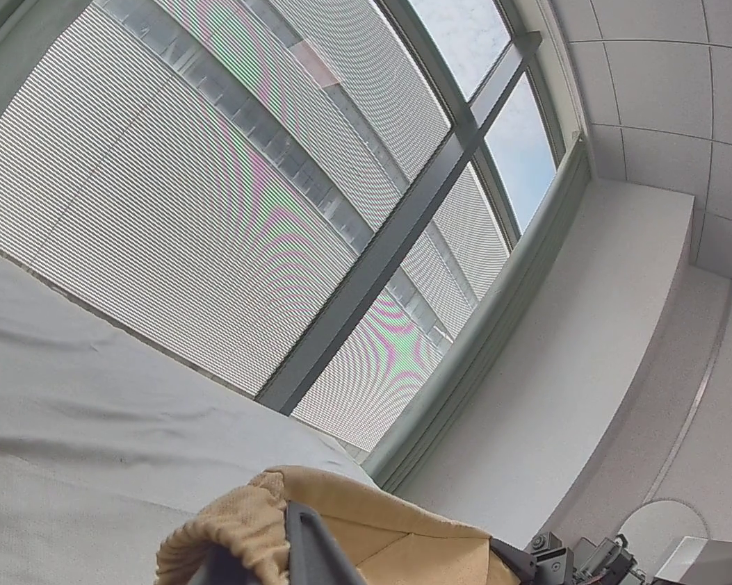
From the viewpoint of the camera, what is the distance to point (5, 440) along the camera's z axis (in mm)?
235

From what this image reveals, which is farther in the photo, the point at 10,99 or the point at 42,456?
the point at 10,99

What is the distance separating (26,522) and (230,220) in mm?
1097

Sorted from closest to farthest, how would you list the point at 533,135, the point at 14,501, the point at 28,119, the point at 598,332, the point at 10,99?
the point at 14,501
the point at 10,99
the point at 28,119
the point at 598,332
the point at 533,135

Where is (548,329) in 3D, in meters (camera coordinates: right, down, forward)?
(1.150, 0.215, 2.228)

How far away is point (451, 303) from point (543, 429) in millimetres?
879

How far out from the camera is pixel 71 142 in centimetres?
75.1

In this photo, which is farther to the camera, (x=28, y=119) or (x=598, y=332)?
(x=598, y=332)

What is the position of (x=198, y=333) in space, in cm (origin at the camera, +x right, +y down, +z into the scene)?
(-59.8, 14.7, 119.3)

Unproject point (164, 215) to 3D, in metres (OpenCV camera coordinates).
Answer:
(-0.620, -0.255, 1.003)

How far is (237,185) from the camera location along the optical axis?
115.2 cm

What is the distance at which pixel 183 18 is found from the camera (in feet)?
2.86

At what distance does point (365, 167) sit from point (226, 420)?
1.15 meters

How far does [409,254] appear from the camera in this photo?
1697mm

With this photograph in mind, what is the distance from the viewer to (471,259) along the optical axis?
2.06 metres

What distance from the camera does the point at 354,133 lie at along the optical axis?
4.683ft

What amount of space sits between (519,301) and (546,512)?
1.21m

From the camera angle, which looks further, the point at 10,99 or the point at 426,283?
the point at 426,283

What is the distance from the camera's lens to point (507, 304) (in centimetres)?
214.8

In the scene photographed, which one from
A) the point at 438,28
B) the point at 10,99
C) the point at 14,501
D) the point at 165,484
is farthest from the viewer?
the point at 438,28

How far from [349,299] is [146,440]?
3.683ft

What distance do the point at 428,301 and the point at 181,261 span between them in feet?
4.05

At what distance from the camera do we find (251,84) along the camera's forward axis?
108.4 cm
